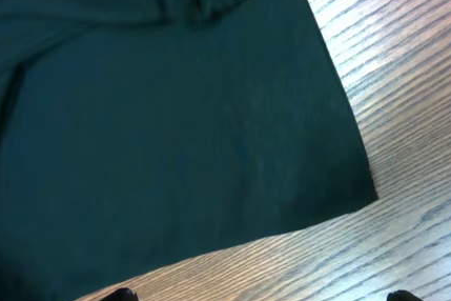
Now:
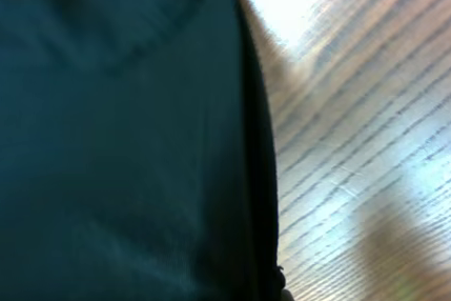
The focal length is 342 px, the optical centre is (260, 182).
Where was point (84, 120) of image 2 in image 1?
[224, 217]
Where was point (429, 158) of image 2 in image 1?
out of view
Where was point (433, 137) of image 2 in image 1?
out of view
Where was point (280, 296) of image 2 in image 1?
on the gripper
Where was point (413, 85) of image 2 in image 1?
out of view
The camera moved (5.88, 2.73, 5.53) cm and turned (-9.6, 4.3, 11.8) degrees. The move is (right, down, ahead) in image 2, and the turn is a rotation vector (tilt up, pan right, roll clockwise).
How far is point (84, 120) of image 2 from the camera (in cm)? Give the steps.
Same point in image 1: (224, 217)
Lens distortion: small
With the camera's turn undone = (224, 217) rotated by (9.6, -4.3, -11.8) degrees = (200, 169)
Parallax in x = 200 - 84 = 116 px
Pixels from centre = 200 - 260 = -60 px
Depth = (focal length * move right - pixels from centre * move ahead) / parallax = (342 * 5.88 - (-60) * 5.53) / 116 = (2010.96 - (-331.8)) / 116 = 2342.76 / 116 = 20.2 cm
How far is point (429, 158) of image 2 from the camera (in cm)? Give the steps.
Same point in image 1: out of view, so can't triangulate
Depth: about 19.0 cm
